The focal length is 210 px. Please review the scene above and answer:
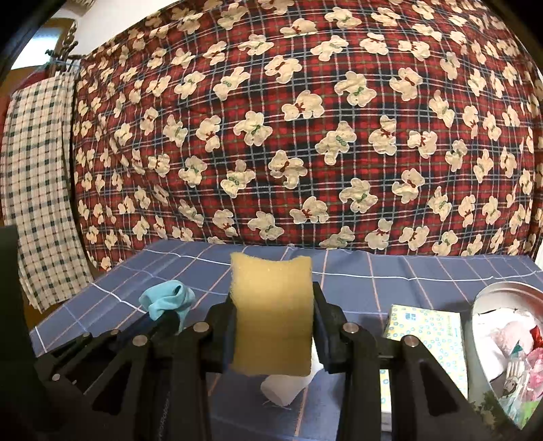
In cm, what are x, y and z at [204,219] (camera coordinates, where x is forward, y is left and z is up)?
(48.2, 16.8, 3.3)

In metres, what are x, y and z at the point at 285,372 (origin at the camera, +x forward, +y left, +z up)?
(0.086, -0.006, -0.068)

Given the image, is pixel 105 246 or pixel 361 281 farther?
pixel 105 246

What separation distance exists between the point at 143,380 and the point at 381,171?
42.2 centimetres

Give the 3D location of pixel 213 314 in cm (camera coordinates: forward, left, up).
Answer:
(8.8, 2.8, -3.7)

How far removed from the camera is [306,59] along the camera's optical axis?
290mm

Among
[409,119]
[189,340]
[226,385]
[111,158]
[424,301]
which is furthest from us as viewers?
[111,158]

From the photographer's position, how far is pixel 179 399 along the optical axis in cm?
4.1

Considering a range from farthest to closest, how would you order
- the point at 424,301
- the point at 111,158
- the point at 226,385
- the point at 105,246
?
the point at 105,246, the point at 111,158, the point at 424,301, the point at 226,385

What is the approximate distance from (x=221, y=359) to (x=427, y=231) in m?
0.481

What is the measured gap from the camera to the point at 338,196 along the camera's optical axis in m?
0.384

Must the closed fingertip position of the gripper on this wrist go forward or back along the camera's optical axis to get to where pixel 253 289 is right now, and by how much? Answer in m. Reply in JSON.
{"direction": "back", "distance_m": 0.029}

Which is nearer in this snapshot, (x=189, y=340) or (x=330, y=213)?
(x=189, y=340)

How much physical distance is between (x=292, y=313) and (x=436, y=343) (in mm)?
154

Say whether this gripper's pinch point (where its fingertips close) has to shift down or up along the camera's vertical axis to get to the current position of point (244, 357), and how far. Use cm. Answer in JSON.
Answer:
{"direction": "down", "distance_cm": 2.2}

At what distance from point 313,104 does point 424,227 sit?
34.5 centimetres

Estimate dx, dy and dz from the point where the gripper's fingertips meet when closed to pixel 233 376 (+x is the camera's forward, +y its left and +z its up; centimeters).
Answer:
(4.6, 4.3, -11.1)

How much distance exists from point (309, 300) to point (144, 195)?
60.2 cm

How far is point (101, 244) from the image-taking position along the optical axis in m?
0.611

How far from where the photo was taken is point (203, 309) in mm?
277

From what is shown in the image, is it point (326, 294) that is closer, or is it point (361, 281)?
point (326, 294)

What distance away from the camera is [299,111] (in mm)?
330

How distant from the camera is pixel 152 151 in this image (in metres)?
0.423

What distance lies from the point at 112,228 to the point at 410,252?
3.039 feet

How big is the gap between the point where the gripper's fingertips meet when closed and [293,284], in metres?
0.033

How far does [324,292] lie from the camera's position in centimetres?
30.8

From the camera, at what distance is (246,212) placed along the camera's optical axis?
1.443ft
